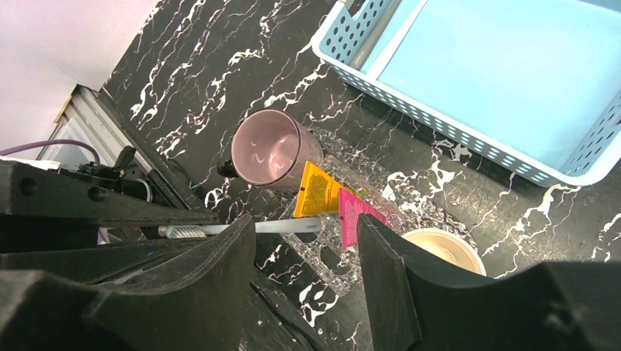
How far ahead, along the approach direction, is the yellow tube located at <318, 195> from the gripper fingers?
approx. 8.3 centimeters
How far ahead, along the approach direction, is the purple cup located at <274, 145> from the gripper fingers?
approx. 23.0 centimeters
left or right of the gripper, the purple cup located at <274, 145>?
left
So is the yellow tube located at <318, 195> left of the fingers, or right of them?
right
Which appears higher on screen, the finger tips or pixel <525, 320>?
the finger tips
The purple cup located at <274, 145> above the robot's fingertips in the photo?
yes
